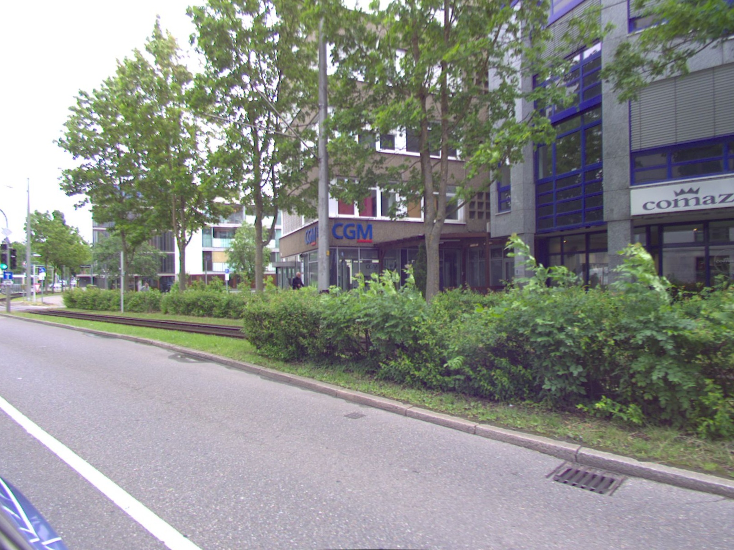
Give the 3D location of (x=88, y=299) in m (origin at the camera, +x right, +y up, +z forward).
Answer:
(-16.57, -1.42, 27.62)

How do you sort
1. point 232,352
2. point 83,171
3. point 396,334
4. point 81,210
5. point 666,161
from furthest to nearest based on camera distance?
1. point 81,210
2. point 83,171
3. point 666,161
4. point 232,352
5. point 396,334

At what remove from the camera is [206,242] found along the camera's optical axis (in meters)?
52.3

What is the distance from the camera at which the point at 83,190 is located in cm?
2523

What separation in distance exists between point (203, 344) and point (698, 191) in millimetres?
13151

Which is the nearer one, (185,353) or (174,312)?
(185,353)

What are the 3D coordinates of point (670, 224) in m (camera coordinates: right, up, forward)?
(9.70, 1.56, 14.38)

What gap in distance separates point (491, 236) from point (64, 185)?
2295 cm

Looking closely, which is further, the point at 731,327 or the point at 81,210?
the point at 81,210

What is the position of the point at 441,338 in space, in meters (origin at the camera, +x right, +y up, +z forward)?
(0.99, -0.83, 6.07)

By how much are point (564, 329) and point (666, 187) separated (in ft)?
33.5

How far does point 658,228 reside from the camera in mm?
14719

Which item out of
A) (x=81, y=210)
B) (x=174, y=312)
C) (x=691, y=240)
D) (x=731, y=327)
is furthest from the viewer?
(x=81, y=210)

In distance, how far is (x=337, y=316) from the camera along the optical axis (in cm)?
726

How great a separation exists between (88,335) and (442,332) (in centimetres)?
1337

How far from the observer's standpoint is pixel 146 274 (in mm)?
47985

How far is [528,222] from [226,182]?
481 inches

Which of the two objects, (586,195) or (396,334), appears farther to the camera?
(586,195)

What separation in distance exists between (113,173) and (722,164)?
2813 centimetres

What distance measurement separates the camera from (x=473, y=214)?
24654mm

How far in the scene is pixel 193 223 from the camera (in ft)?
72.4

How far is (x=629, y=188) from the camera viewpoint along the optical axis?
1295cm

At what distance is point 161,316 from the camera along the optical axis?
21.6 m
